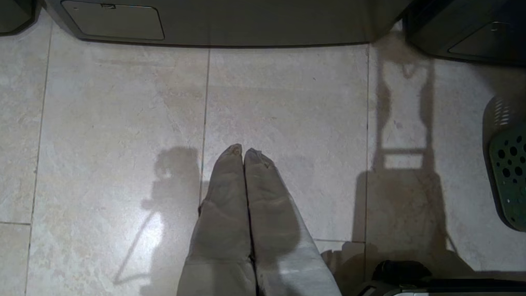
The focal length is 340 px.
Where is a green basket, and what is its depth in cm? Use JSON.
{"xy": [516, 143], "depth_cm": 59.5}
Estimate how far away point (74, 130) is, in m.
0.681
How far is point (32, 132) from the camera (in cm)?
67.9
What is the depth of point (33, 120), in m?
0.681
